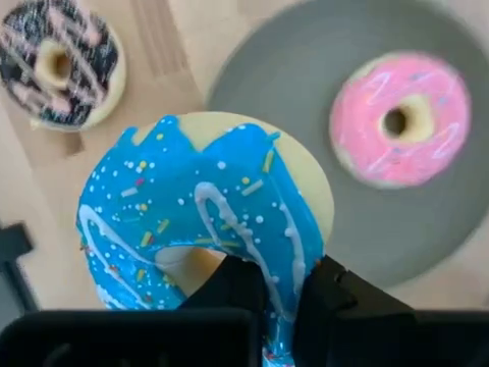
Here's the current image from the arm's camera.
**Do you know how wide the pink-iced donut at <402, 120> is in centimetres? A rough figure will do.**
9 centimeters.

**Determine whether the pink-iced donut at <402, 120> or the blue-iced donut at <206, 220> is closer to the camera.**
The blue-iced donut.

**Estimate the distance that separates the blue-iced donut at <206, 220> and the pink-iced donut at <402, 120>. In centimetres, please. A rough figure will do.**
18 centimeters.

